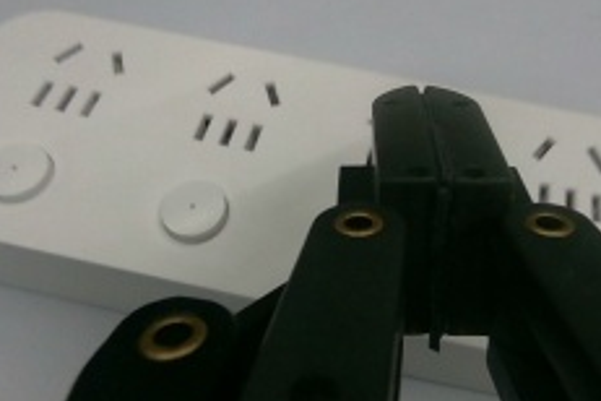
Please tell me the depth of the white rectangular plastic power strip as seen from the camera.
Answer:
The depth at the white rectangular plastic power strip is 13.6 cm.
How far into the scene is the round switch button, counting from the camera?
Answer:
The round switch button has a depth from the camera of 12.4 cm.
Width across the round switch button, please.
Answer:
Measured across, the round switch button comes to 1.5 cm.
